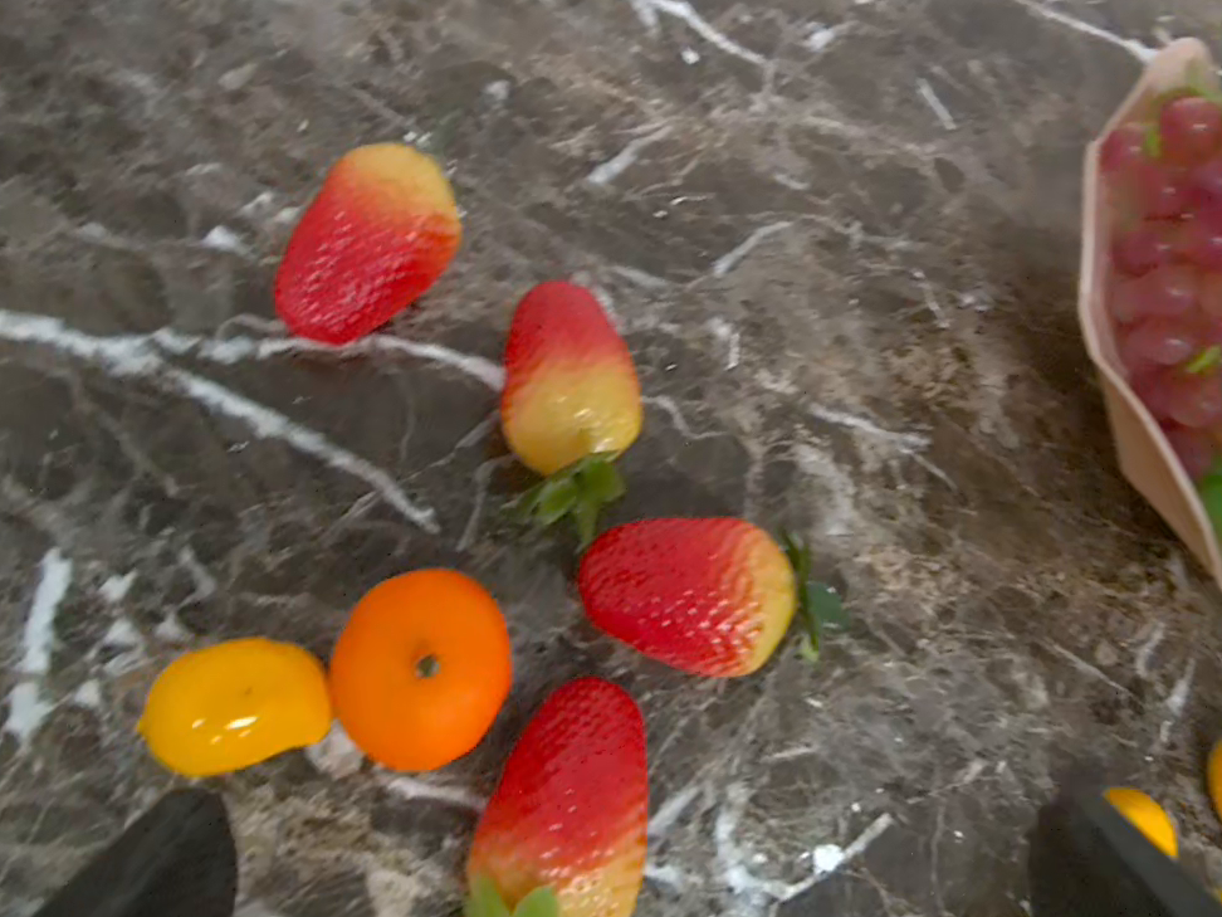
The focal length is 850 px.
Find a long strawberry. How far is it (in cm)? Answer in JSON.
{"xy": [557, 847], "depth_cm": 19.0}
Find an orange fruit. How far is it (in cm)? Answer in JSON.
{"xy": [424, 648], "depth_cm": 19.5}
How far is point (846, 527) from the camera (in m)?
0.281
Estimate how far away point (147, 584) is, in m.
0.209
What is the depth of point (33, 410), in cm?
21.4
